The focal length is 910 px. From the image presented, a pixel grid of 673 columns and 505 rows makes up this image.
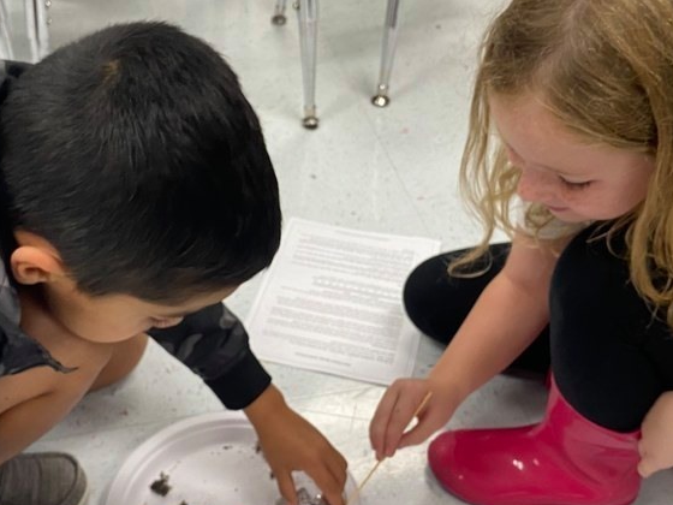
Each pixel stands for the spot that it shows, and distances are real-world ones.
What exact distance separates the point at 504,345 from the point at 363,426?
0.19m

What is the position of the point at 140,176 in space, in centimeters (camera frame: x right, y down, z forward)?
(-13, -5, 58)

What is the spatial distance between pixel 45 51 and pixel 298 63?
0.47m

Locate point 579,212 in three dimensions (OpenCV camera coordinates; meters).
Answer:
(0.20, -0.03, 0.78)

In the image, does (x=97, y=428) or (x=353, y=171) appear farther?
(x=353, y=171)

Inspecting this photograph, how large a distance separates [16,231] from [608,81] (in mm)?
435

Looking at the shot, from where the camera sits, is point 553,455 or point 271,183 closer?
point 271,183

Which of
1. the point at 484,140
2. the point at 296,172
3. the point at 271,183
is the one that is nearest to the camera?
the point at 271,183

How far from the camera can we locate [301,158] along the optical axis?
4.86 feet

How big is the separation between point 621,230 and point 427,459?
0.36 meters

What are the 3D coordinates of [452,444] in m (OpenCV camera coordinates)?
(0.13, 0.22, 1.04)

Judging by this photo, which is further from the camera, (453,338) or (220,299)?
(453,338)

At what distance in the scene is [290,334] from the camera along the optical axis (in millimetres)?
1193

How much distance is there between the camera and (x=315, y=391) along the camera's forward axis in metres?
1.13

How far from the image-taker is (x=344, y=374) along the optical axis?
115 cm

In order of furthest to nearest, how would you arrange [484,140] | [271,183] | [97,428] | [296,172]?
[296,172]
[97,428]
[484,140]
[271,183]

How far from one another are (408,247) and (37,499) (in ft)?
2.03

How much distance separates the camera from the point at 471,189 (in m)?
1.08

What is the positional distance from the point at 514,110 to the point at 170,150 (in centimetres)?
29

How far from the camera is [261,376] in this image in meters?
0.97

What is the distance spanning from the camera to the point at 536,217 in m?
0.95

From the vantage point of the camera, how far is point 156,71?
0.59m

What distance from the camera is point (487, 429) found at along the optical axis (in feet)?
3.50
